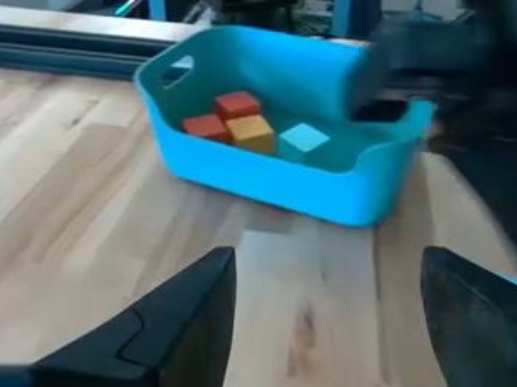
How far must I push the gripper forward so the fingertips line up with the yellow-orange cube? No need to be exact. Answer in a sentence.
Depth-wise, along the approach, the yellow-orange cube lies in front of the fingers by 269 millimeters.
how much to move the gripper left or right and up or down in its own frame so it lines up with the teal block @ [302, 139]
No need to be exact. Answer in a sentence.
To center the teal block @ [302, 139] on the tool axis, the gripper moves 2 millimeters left and 38 millimeters down.
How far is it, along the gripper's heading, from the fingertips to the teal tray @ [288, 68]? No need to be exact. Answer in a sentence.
Moving straight along its axis, the tool tip reaches the level of the teal tray after 343 millimeters.
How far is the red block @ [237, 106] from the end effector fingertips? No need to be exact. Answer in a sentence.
The gap between the jaw tips and the red block @ [237, 106] is about 319 millimeters.
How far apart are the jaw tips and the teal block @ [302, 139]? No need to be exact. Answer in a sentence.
Measured at the fingertips, my distance to the teal block @ [302, 139] is 269 millimeters.
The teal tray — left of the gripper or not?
Yes
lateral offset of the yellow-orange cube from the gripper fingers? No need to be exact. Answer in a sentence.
Measured left/right from the fingertips, the yellow-orange cube sits 38 millimeters left.
